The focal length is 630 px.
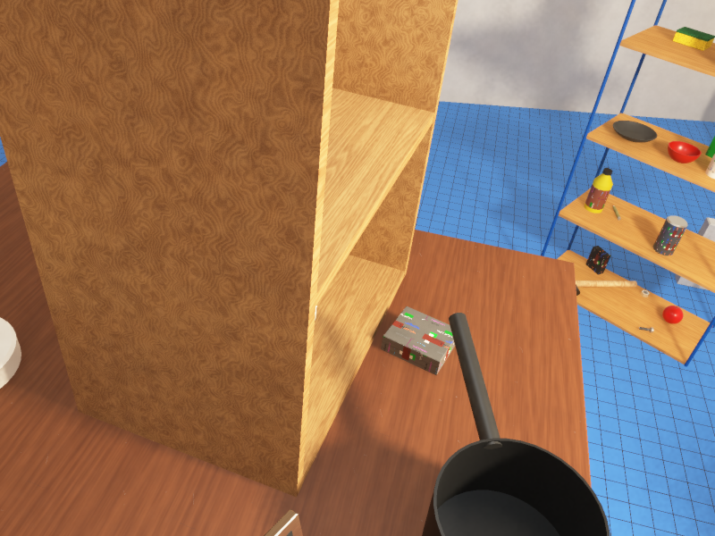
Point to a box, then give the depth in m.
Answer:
[419, 340], 0.869 m

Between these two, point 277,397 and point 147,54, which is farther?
point 277,397

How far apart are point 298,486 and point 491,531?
216 millimetres

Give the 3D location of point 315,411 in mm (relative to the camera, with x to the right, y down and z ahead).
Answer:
(-52, 177, 774)

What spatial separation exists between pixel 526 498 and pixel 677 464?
135.4 cm

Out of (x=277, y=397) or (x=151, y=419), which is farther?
(x=151, y=419)

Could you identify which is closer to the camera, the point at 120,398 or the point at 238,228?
the point at 238,228

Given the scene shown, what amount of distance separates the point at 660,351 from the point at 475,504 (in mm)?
1729

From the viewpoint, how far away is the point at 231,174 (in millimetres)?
467

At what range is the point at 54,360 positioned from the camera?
815 millimetres

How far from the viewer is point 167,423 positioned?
703mm

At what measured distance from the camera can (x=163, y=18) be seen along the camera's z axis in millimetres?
411

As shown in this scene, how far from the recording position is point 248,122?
0.435 meters

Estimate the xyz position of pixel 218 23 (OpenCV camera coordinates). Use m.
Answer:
(-0.089, -0.156, 0.400)

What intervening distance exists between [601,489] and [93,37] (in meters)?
1.720

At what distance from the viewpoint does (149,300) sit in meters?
0.587

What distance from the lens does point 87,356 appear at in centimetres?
68.0

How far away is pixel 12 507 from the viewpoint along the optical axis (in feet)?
2.156
